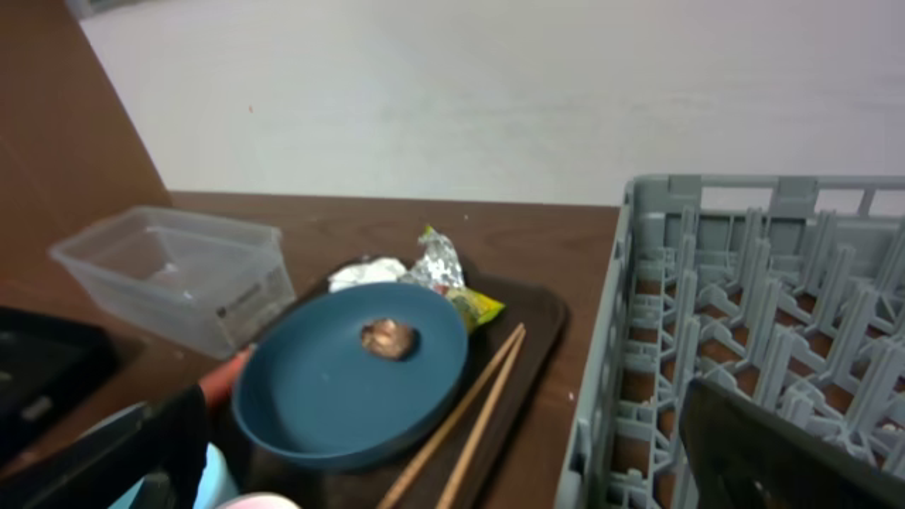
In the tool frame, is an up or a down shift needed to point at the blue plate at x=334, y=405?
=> Down
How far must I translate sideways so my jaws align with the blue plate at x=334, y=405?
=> 0.103 meters to the left
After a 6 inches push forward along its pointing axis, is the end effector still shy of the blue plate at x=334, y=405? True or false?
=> True
